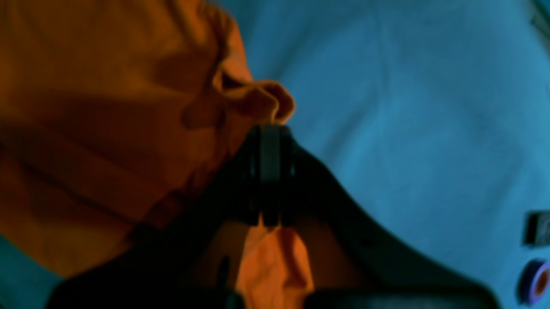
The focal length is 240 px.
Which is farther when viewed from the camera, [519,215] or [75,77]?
[519,215]

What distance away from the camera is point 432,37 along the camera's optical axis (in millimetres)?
219

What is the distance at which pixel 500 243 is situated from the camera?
0.791 feet

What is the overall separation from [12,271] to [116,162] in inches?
3.76

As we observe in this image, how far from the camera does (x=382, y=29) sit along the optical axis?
0.685 feet

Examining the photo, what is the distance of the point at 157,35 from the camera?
173 millimetres

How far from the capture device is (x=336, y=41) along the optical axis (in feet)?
0.661

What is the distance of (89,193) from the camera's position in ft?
0.532

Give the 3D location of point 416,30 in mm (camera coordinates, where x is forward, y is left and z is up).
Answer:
(215, -130, 114)

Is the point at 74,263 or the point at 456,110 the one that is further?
the point at 456,110

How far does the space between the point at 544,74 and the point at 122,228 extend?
43.2 cm

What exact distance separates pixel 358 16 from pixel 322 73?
6.1cm

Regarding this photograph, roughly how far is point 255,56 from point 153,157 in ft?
0.360

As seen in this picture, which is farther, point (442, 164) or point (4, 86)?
point (442, 164)

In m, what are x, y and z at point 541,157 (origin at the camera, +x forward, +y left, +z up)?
(0.249, -0.287, -0.003)

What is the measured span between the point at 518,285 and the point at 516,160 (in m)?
0.135

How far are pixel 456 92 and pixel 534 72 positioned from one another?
0.351ft

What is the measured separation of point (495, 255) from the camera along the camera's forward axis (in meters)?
0.240

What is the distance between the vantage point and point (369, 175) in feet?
0.690

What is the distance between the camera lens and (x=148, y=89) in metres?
0.172

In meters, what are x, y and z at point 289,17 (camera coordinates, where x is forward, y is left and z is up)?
(0.193, -0.012, 0.113)
